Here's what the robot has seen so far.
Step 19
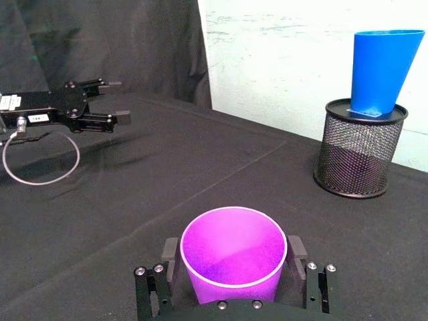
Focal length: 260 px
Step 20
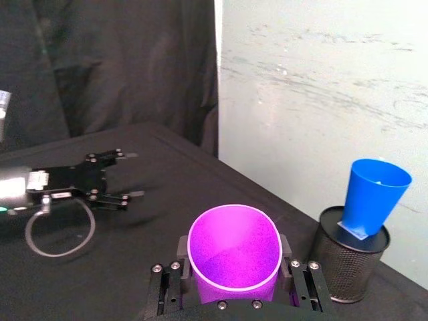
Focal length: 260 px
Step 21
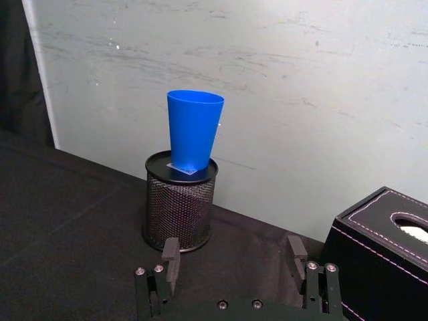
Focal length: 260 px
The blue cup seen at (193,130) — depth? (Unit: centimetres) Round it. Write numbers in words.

Twenty-seven centimetres.

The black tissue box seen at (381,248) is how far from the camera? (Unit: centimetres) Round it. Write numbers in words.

Twenty-two centimetres.

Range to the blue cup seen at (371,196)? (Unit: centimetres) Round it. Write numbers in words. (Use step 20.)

Thirty centimetres.

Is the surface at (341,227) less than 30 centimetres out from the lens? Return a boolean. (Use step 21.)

True

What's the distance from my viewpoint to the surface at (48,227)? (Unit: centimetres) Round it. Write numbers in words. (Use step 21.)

Thirty-two centimetres.

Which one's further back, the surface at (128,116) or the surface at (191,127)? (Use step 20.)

The surface at (191,127).

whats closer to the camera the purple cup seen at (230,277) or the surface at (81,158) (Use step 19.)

The purple cup seen at (230,277).

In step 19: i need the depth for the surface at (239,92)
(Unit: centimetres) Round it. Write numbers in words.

Ninety-four centimetres.

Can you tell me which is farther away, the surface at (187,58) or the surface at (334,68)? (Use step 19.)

The surface at (187,58).

